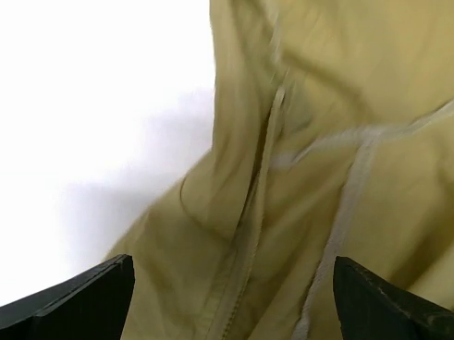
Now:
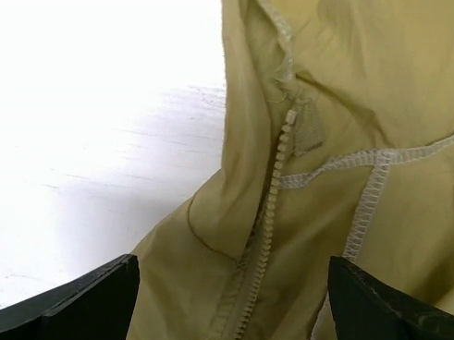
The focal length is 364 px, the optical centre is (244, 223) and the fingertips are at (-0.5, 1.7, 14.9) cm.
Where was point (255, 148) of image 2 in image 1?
[245, 130]
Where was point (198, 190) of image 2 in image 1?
[189, 170]
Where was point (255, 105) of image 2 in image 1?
[244, 87]
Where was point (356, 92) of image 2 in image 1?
[342, 72]
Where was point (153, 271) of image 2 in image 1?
[147, 254]
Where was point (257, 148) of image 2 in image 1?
[246, 129]
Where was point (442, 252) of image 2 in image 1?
[426, 226]
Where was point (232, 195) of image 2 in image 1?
[223, 176]
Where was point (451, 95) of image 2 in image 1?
[434, 73]
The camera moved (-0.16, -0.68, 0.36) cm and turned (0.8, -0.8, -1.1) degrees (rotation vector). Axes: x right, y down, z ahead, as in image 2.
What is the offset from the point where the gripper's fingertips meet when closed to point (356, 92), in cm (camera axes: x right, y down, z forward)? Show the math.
Match in image 1: (342, 72)
Lens distortion: small
Corrected for the turn = (342, 72) rotated by (-0.8, 0.8, 1.1) degrees = (350, 79)
Disparity in y = 79 − 92 = -13 px
Pixels from centre = 79 − 223 = -144 px
Depth = (focal length × move down − pixels from centre × move ahead) ÷ disparity = (364 × (-0.68) − (-144) × 0.36) ÷ (-13) = (-247.52 − (-51.84)) ÷ (-13) = -195.68 ÷ (-13) = 15.1 cm
Right of the camera = (x − centre x) × depth ÷ focal length = (356 − 244) × 15.1 ÷ 364 = 4.6 cm
Down from the camera = (y − centre y) × depth ÷ focal length = (92 − 223) × 15.1 ÷ 364 = -5.4 cm
From the fingertips = (right, down, depth) − fingertips = (4.6, -5.4, 15.1) − (-0.5, 1.7, 14.9) = (5.1, -7.1, 0.2) cm
Between the fingers? no
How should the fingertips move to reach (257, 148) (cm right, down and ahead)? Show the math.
Match in image 1: (246, 129)
Lens distortion: small
Corrected for the turn = (246, 129) rotated by (-0.8, 0.8, 1.1) degrees = (253, 134)
Disparity in y = 134 − 148 = -14 px
Pixels from centre = 134 − 223 = -89 px
Depth = (focal length × move down − pixels from centre × move ahead) ÷ disparity = (364 × (-0.68) − (-89) × 0.36) ÷ (-14) = (-247.52 − (-32.04)) ÷ (-14) = -215.48 ÷ (-14) = 15.4 cm
Right of the camera = (x − centre x) × depth ÷ focal length = (257 − 244) × 15.4 ÷ 364 = 0.6 cm
Down from the camera = (y − centre y) × depth ÷ focal length = (148 − 223) × 15.4 ÷ 364 = -3.2 cm
From the fingertips = (right, down, depth) − fingertips = (0.6, -3.2, 15.4) − (-0.5, 1.7, 14.9) = (1.1, -4.9, 0.5) cm
Between the fingers? no
